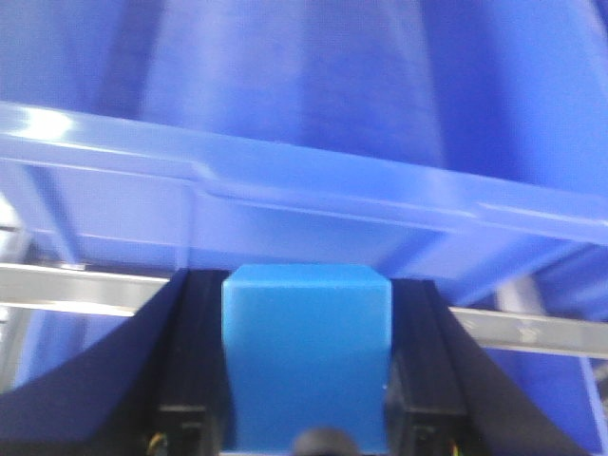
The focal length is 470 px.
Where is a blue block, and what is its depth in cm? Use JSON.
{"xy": [307, 327], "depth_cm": 9.4}
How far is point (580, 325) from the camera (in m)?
0.372
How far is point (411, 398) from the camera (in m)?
0.077
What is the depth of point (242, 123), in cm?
40.6
